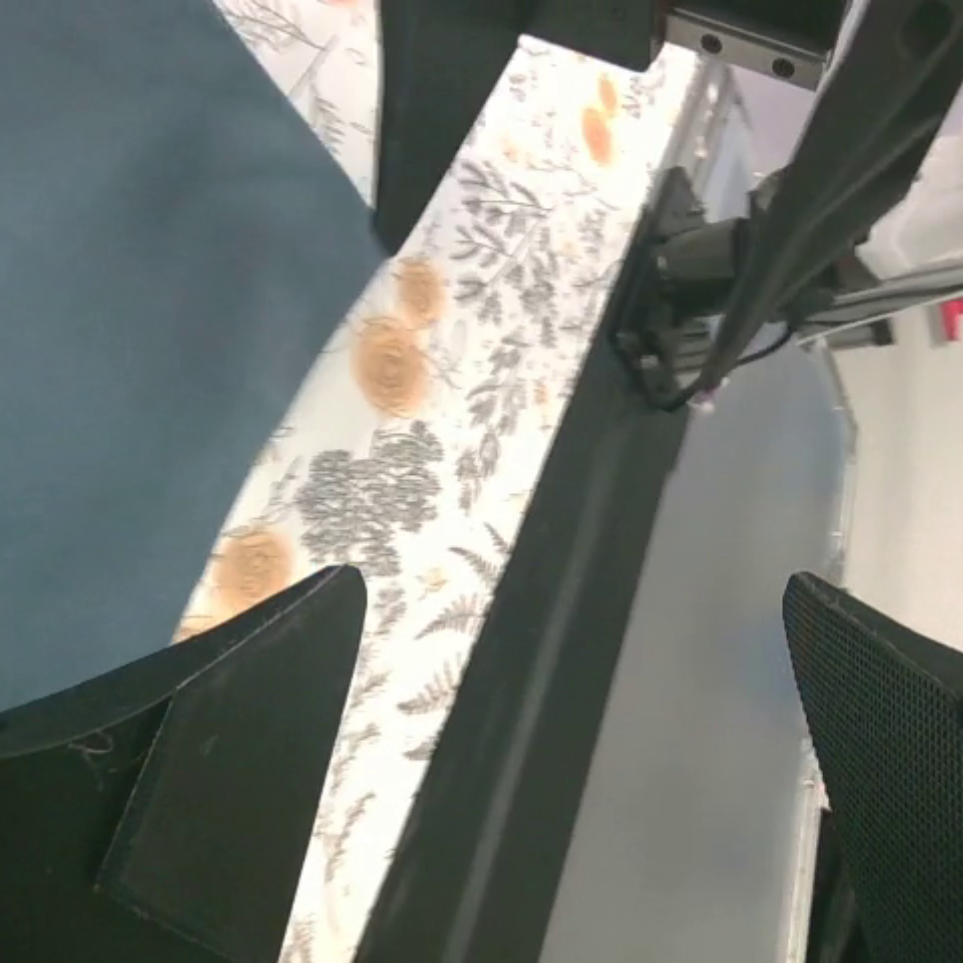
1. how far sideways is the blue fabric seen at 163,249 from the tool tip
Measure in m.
left: 0.11
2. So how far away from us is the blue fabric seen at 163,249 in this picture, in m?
0.21
